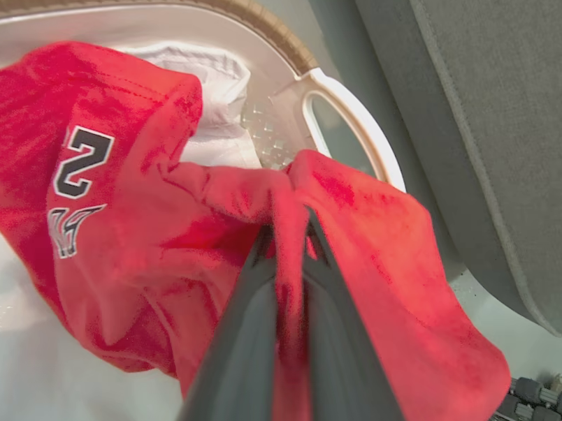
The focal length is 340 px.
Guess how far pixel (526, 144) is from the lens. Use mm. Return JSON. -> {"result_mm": 255}
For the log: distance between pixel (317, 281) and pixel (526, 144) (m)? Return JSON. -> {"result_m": 0.262}
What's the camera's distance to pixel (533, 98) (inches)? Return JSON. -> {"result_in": 9.3}
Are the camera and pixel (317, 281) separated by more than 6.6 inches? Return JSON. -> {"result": false}
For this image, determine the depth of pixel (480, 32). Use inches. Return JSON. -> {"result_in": 9.6}
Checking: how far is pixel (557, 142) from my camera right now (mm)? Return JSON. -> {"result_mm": 237}
